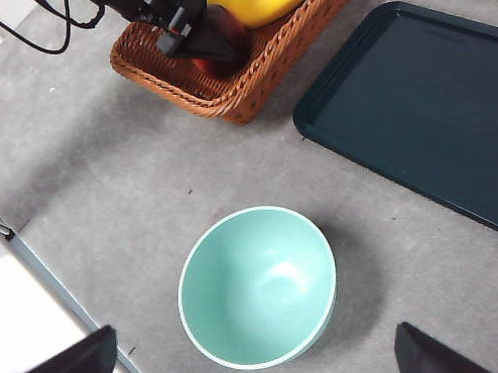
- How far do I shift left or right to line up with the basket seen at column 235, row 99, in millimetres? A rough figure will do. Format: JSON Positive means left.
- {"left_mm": 18}
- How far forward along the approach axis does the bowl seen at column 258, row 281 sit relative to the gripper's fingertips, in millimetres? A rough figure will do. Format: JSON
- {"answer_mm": 234}
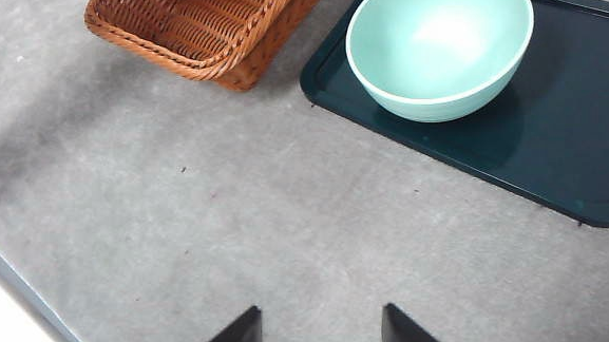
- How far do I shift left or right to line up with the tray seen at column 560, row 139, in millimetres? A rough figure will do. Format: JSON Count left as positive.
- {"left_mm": -159}
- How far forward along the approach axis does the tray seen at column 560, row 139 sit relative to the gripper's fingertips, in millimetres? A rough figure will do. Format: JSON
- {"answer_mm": 207}
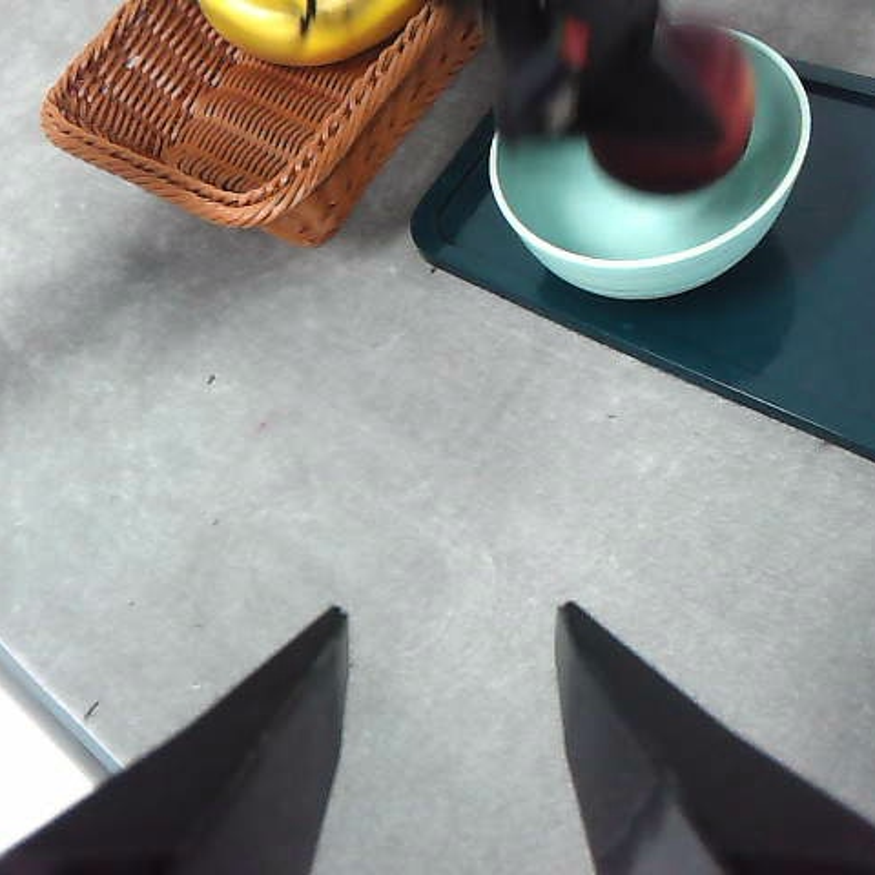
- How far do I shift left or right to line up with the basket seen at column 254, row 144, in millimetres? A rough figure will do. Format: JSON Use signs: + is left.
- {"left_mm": 108}
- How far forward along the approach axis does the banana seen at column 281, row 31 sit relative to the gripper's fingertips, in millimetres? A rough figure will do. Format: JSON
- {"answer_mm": 374}
